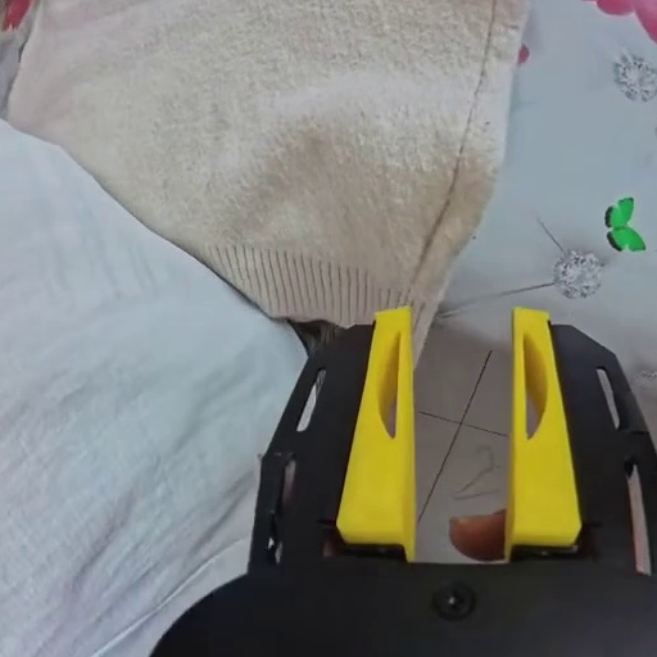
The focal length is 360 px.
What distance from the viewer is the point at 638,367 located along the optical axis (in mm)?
214

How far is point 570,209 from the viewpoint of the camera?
0.648 ft

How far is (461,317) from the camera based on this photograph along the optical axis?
0.259m

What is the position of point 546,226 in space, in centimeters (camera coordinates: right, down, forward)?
(14.4, -7.1, 20.8)

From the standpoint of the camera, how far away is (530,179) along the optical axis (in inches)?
7.93

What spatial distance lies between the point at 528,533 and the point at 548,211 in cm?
22.3

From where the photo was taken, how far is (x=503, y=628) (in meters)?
0.037

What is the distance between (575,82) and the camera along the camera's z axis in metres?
0.167

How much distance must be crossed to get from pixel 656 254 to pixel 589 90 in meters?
0.130

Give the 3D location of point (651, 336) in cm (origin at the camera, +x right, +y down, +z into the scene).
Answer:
(24.4, 0.8, 20.1)

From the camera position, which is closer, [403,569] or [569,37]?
[403,569]

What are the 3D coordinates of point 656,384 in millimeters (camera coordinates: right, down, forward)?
(270, 51, 215)

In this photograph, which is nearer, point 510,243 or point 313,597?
point 313,597

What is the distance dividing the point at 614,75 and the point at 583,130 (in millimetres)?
51

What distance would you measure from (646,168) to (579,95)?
2.81 inches

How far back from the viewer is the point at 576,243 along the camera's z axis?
0.203 metres

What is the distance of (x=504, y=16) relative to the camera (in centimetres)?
15.8

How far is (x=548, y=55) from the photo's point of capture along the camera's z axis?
0.168 m

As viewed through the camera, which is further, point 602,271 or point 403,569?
point 602,271

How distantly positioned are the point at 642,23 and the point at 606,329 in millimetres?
240

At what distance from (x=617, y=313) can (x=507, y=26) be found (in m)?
0.221
